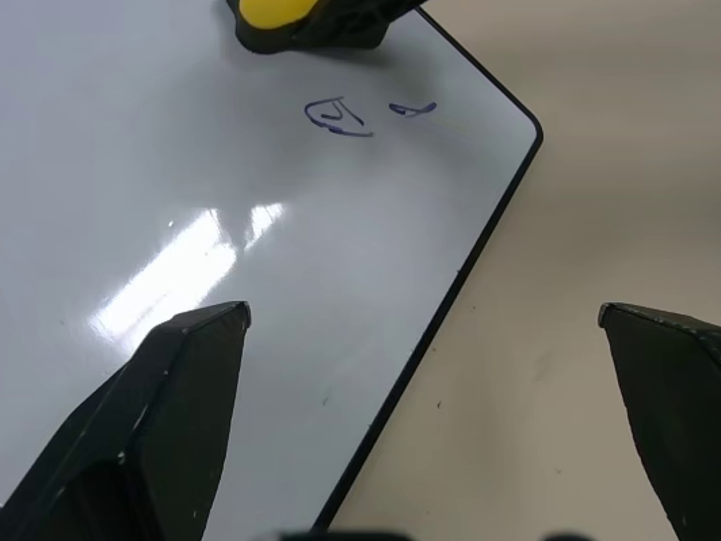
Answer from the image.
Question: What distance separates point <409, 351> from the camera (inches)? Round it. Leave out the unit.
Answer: 8

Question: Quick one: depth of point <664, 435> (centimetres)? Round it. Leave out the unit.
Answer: 8

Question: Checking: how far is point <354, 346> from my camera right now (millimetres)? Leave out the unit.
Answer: 193

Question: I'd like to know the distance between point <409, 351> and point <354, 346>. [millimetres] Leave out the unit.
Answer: 25

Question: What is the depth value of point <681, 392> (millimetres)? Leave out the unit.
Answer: 74

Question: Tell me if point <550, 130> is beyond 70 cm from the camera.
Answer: no

